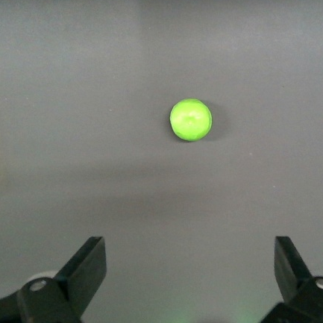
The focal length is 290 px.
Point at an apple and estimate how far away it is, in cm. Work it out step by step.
Location: (190, 119)
Opposite edges: (169, 119), (212, 119)
Apparent size = 212 - 169 = 43 px
Physical size ~ 7.7 cm
Distance = focal length * physical size / apparent size = 290 * 7.7 / 43 = 51.9 cm
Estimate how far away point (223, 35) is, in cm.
53.8
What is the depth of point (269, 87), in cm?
55.9
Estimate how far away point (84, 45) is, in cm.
54.3
